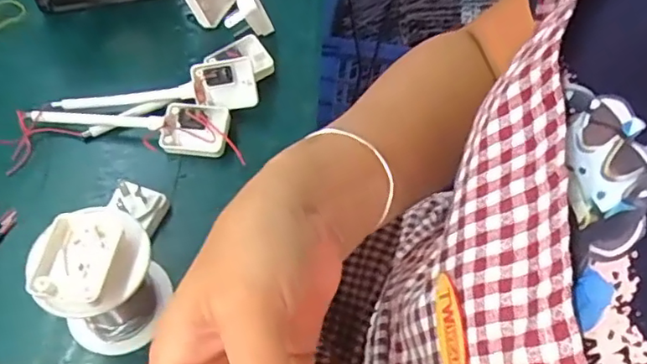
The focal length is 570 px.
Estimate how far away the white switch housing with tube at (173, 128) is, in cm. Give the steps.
Opposite edges: (24, 114), (227, 133)
True size ≈ 15.3 cm
Apparent size = sqrt((227 - 24)^2 + (133 - 114)^2) = 204 px
Depth = focal length * true size / apparent size = 570 * 15.3 / 204 = 42.8 cm
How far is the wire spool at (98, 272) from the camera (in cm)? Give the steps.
Opposite edges: (43, 230), (153, 335)
True size ≈ 8.8 cm
Apparent size = sqrt((153 - 43)^2 + (335 - 230)^2) = 152 px
Depth = focal length * true size / apparent size = 570 * 8.8 / 152 = 33.0 cm
